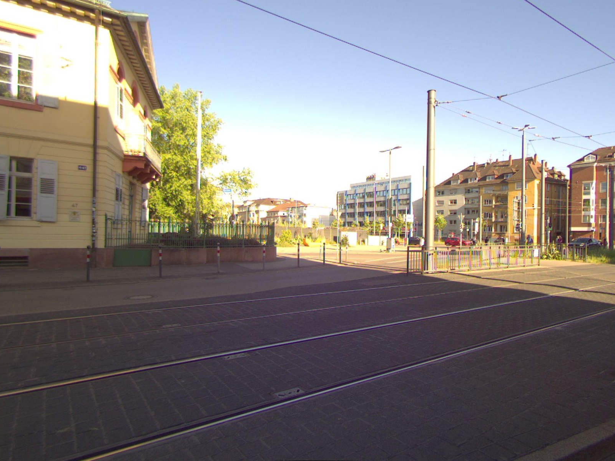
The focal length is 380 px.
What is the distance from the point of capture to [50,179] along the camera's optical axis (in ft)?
43.7

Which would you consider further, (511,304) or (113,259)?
(113,259)

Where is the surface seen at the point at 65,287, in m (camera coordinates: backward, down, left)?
(-9.64, 1.37, 6.03)

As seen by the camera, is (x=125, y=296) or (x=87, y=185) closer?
(x=125, y=296)

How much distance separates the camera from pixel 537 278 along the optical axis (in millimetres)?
11730

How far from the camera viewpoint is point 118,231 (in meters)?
16.7

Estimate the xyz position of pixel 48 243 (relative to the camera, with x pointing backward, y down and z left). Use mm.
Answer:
(-13370, 437, 8928)

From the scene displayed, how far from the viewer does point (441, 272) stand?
12.7 meters

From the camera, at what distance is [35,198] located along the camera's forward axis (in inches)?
517

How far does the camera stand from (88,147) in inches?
549

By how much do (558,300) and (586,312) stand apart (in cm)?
123

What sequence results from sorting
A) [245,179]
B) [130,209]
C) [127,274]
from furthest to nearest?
[245,179] → [130,209] → [127,274]

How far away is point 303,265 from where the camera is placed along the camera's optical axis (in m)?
16.0

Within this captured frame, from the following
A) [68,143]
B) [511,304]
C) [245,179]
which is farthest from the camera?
[245,179]

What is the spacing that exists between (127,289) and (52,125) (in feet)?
25.4

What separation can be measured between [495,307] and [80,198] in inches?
541

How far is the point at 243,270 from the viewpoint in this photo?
45.2ft

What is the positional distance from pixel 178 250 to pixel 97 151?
4566 mm

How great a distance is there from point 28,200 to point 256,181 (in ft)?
160

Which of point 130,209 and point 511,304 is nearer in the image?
point 511,304

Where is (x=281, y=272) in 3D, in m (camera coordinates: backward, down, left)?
(-13.25, 1.43, 0.90)

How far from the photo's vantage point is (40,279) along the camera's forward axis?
419 inches

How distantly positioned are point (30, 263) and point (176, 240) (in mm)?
4921
